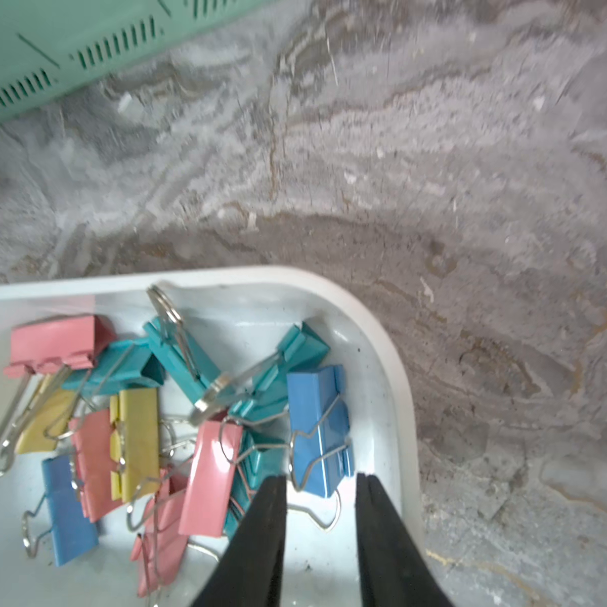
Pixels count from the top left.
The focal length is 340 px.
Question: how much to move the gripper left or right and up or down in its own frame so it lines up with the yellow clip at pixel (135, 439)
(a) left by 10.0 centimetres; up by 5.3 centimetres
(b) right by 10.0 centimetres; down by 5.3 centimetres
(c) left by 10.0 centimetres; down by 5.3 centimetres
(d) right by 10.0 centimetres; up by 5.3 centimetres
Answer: c

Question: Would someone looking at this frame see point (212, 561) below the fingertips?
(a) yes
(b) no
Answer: a

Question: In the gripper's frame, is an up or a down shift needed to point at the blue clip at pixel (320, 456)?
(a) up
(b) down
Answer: b

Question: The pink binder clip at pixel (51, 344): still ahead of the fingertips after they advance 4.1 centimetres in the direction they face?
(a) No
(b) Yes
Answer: b

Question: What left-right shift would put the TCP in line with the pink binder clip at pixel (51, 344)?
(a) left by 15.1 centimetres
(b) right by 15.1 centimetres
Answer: a

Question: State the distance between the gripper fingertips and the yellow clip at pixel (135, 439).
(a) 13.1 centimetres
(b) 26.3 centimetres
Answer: a

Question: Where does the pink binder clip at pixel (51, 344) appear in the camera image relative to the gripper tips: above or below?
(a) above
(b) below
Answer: a

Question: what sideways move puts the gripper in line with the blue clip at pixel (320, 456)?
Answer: Left by 0.2 centimetres

